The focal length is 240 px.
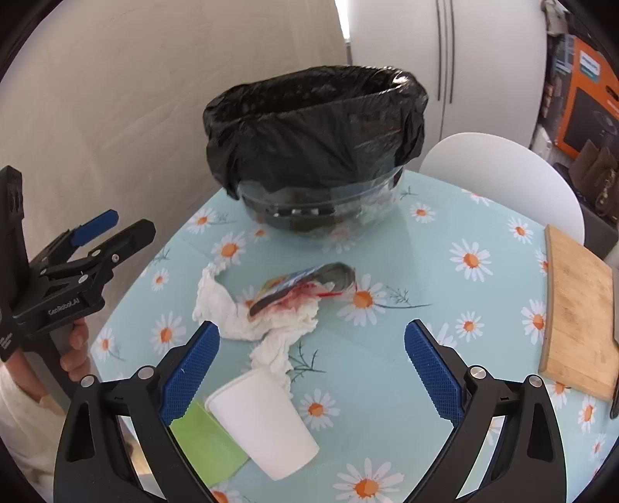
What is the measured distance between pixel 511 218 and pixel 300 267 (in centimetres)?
34.6

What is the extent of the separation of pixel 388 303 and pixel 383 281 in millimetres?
29

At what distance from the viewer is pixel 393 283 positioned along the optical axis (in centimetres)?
25.9

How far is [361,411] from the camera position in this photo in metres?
0.186

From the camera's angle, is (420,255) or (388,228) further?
(388,228)

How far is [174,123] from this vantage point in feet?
1.473

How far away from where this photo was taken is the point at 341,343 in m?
0.231

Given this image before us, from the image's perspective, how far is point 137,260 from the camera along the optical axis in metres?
0.505

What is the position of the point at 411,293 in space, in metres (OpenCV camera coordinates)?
(0.115, 0.041, 0.248)

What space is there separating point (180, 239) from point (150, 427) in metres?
0.382

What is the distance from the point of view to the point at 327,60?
0.786 meters

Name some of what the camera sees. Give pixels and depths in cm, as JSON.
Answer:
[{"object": "white paper cup", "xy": [263, 421], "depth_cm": 15.0}]

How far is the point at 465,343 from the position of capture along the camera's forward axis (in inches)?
7.89

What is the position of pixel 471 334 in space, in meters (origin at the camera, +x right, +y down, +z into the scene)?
(0.176, 0.084, 0.203)

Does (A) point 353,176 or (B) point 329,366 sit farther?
(B) point 329,366

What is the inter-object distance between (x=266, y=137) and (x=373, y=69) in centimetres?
21.3

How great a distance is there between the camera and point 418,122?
18.6cm
